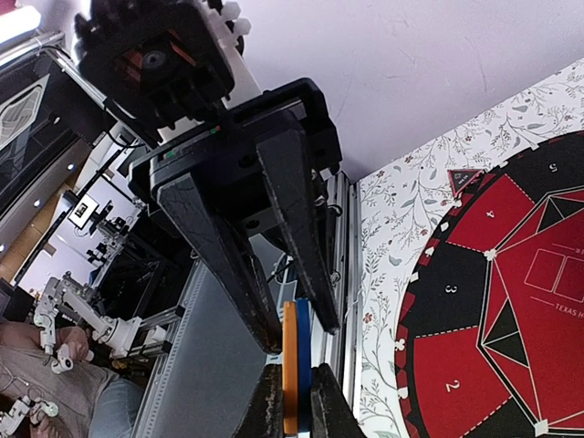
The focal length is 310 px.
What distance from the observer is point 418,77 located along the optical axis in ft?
1.712

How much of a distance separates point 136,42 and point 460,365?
0.352 meters

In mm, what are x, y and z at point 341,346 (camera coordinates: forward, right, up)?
(393, 65, -174)

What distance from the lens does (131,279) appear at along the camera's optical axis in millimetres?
3504

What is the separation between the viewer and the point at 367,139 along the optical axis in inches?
24.95

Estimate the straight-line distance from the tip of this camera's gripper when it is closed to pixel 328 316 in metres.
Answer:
0.035

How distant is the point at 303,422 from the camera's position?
0.240ft

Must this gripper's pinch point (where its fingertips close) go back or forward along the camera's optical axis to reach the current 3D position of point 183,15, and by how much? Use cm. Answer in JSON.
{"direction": "back", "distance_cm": 2.3}

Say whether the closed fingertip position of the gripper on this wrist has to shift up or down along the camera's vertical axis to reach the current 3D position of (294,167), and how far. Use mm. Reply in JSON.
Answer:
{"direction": "up", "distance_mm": 72}

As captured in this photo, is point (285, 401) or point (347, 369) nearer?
point (285, 401)

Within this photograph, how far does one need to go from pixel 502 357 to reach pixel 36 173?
5.433m

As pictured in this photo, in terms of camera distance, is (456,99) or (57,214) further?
(57,214)

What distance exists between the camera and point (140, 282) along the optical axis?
3.506m

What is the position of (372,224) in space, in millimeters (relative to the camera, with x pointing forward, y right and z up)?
(512, 133, -11)

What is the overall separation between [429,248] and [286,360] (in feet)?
1.190

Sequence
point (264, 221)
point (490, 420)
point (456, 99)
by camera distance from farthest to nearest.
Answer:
point (456, 99) → point (490, 420) → point (264, 221)

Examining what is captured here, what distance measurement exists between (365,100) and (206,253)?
0.549m

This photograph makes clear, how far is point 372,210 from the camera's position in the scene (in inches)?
21.10

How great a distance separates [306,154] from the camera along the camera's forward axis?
0.122 meters

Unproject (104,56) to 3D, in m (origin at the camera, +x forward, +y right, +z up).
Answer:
(0.068, -0.053, 0.045)

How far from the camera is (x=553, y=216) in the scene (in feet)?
0.908

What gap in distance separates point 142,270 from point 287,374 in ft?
13.158

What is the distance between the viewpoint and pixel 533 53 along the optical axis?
1.382ft

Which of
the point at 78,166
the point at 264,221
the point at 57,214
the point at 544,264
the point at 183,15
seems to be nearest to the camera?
the point at 183,15

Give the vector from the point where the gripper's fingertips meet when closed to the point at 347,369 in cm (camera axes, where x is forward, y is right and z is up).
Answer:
(26.8, 6.7, -14.1)

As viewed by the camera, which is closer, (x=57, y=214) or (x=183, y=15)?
(x=183, y=15)

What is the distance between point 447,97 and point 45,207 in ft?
16.668
